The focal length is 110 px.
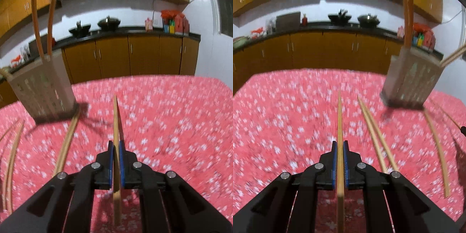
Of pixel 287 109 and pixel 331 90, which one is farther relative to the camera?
pixel 331 90

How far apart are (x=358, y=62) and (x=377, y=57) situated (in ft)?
0.832

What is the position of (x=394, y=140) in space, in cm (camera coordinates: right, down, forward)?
(8.3, 4.3, 18.7)

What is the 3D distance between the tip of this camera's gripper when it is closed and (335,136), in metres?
0.048

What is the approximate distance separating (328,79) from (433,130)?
1.034 feet

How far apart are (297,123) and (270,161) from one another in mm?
84

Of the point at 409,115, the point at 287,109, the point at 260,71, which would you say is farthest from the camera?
the point at 260,71

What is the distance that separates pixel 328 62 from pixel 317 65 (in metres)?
0.140

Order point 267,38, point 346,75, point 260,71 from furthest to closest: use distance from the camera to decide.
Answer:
point 260,71 > point 267,38 > point 346,75

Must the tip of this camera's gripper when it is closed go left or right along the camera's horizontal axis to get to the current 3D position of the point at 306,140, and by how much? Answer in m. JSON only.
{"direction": "left", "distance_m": 0.055}

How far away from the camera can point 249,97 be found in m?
0.207

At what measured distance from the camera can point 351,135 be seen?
0.182m

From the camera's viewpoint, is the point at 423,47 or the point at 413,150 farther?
the point at 423,47

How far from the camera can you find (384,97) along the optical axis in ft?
0.851

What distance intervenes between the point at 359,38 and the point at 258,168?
1.352 meters

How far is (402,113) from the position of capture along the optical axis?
24.3 cm

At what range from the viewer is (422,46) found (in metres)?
1.311

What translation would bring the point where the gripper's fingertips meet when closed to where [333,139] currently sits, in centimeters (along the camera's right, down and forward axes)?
(-1.4, 0.2, 4.2)

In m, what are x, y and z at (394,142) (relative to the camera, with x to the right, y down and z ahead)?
(0.081, 0.046, 0.184)

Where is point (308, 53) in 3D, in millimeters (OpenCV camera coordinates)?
(-461, -734, 1064)

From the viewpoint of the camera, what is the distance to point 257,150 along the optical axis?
128 millimetres

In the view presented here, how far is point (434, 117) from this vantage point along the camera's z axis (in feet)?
0.842

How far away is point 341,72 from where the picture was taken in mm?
335

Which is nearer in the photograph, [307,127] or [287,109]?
[307,127]

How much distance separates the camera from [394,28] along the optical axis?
1.326m

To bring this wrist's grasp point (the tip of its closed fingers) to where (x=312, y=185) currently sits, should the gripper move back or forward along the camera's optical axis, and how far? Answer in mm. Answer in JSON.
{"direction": "back", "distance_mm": 76}

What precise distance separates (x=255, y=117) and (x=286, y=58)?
49.03 inches
